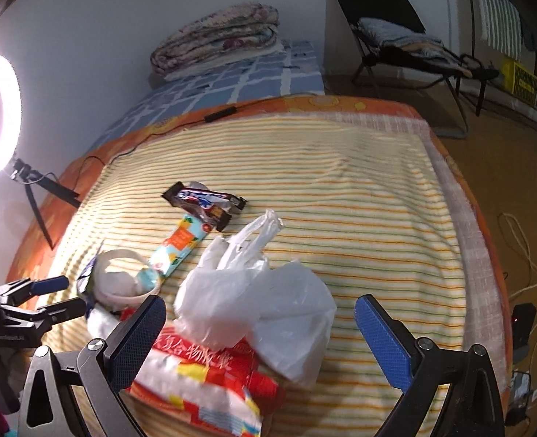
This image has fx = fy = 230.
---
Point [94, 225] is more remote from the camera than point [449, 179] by 0.063 m.
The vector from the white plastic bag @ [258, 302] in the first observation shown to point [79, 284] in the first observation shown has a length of 0.175 m.
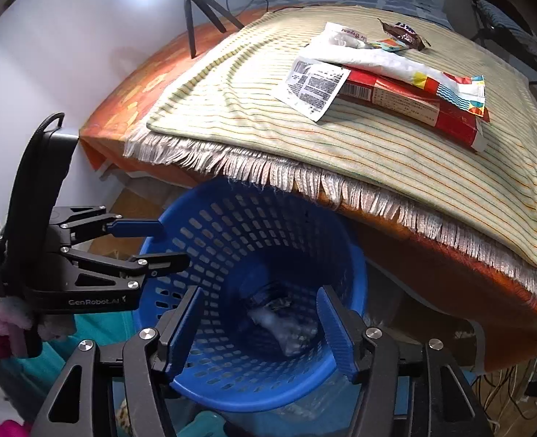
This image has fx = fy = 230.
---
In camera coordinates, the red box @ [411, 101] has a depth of 0.140 m.
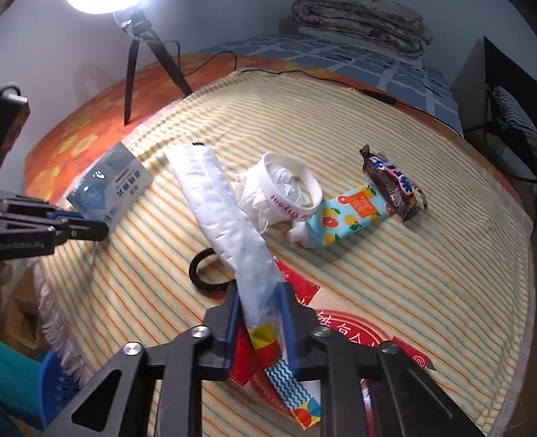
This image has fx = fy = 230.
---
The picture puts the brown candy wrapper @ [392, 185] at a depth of 0.176 m.
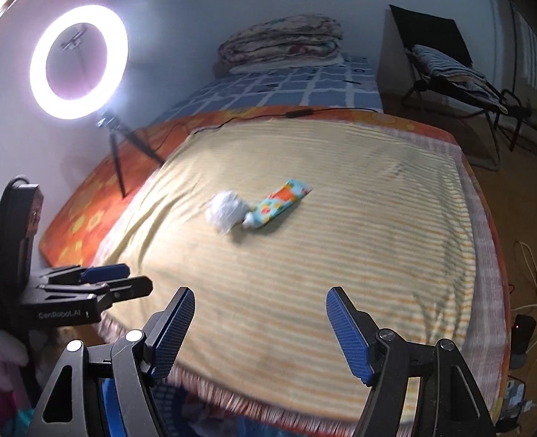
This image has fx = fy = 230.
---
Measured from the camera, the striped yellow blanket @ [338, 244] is 0.255 m away.
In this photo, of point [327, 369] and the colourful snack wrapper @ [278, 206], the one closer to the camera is point [327, 369].
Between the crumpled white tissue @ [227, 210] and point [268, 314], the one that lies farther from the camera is the crumpled white tissue @ [227, 210].
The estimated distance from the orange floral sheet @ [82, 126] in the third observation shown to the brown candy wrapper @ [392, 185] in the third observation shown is 0.595 m.
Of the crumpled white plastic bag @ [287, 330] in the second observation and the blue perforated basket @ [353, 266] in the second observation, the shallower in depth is the blue perforated basket.
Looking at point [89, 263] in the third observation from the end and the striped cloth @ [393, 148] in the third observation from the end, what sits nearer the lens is point [89, 263] in the third observation from the end.
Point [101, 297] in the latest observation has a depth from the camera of 0.121 m.
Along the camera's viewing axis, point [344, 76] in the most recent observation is 0.817 m out.
